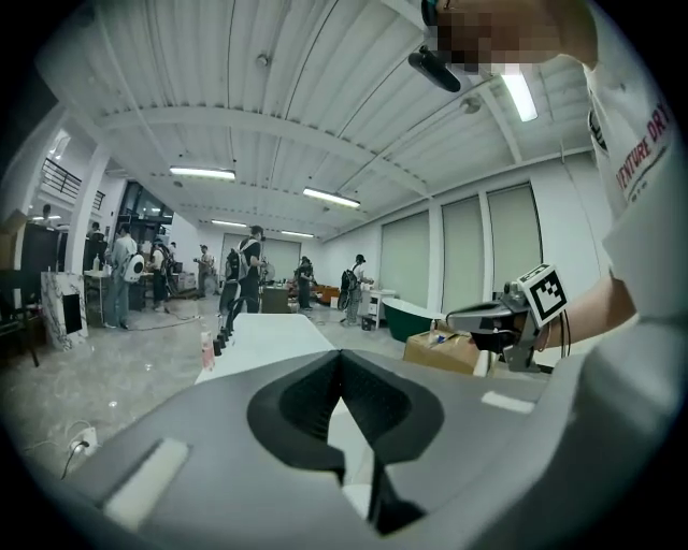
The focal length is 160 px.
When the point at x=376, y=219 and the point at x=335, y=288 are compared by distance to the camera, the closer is the point at x=376, y=219.
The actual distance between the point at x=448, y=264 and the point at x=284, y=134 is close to 11.1 ft.
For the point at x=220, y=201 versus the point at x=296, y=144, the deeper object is the point at x=220, y=201.
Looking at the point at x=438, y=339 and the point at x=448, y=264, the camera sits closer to the point at x=438, y=339.
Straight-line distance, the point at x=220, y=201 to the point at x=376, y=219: 14.8 ft.
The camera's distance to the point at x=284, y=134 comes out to 5.2 ft.
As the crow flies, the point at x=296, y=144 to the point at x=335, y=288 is 14.7 ft.
